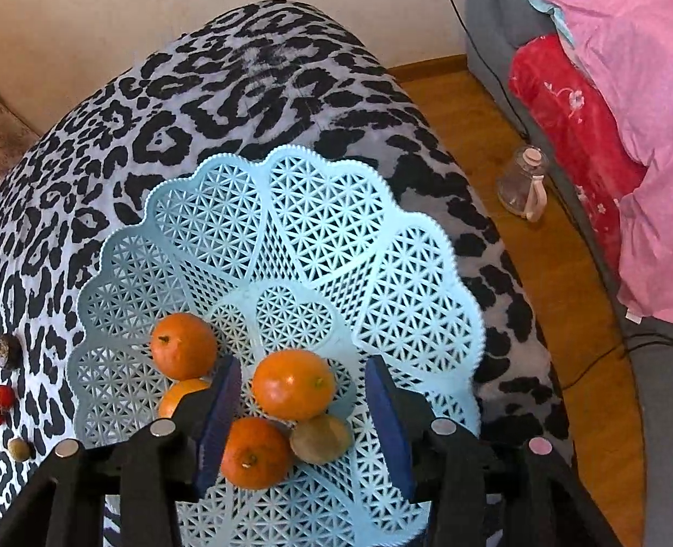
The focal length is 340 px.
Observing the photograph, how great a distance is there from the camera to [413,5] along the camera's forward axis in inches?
34.61

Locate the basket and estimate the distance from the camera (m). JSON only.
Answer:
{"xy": [331, 229], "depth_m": 0.178}

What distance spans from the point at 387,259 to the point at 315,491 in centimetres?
12.3

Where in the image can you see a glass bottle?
(524, 191)

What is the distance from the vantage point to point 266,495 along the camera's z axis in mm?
148

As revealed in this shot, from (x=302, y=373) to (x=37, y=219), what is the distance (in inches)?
14.90

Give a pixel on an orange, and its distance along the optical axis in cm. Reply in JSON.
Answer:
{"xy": [294, 384], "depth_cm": 13.5}

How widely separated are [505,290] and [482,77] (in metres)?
1.257

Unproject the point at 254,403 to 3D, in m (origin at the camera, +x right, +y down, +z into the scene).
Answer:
(-0.045, 0.073, 0.173)

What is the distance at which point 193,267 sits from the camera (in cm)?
19.5

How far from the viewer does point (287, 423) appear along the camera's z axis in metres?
0.159

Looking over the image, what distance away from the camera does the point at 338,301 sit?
186mm

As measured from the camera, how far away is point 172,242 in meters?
0.187

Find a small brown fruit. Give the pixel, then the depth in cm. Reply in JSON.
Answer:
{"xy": [321, 438], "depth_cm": 14.5}

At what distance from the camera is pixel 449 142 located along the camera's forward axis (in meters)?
1.042

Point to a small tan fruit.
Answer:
[19, 448]

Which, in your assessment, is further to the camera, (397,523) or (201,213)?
(201,213)

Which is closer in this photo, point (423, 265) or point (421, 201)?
point (423, 265)

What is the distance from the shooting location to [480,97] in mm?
1096

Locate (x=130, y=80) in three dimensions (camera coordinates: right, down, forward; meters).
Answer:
(-0.260, -0.257, 0.321)

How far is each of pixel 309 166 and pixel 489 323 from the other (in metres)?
0.126
